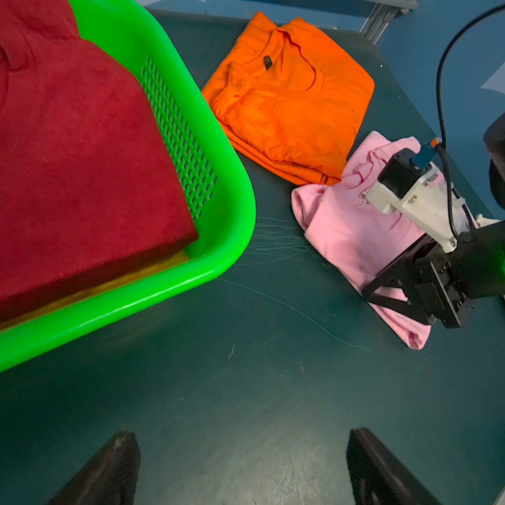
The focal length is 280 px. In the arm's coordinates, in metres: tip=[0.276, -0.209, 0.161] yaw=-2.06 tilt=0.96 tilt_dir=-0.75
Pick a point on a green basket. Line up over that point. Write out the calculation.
Green basket: pixel (116, 23)
Going straight down, the gripper lands at: (181, 412)
Error right in the picture: about -0.094 m
Error up in the picture: about 0.279 m
Picture right, in the arm's axes = (cos(yaw), sin(yaw)) = (cos(-2.06), sin(-2.06)) = (-0.470, -0.883)
Picture up, in the arm's axes = (-sin(yaw), cos(yaw)) = (0.883, -0.470)
Move = error right * picture right + error up * picture up = -0.094 * (-0.470, -0.883) + 0.279 * (0.883, -0.470) = (0.291, -0.048) m
New position = tip + move = (0.276, -0.209) + (0.291, -0.048) = (0.567, -0.257) m
Distance to move = sqrt(0.291^2 + (-0.048)^2) = 0.295 m
Lined up before the move (within 0.02 m)? 0.295 >= 0.02, so no
